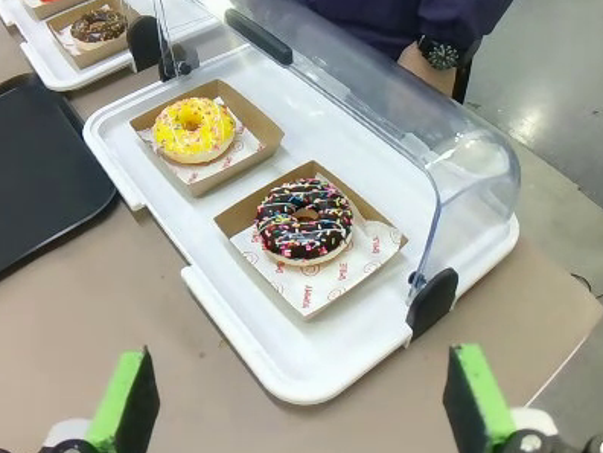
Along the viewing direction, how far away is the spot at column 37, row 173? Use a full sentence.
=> The spot at column 37, row 173 appears at a camera distance of 62.0 cm.
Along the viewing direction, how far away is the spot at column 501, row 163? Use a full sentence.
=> The spot at column 501, row 163 appears at a camera distance of 40.0 cm.
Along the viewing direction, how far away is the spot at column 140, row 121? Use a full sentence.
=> The spot at column 140, row 121 appears at a camera distance of 63.7 cm.
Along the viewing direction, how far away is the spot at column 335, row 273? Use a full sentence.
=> The spot at column 335, row 273 appears at a camera distance of 51.2 cm.
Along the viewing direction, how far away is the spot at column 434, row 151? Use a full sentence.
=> The spot at column 434, row 151 appears at a camera distance of 37.3 cm.
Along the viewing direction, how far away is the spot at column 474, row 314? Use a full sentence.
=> The spot at column 474, row 314 appears at a camera distance of 49.8 cm.
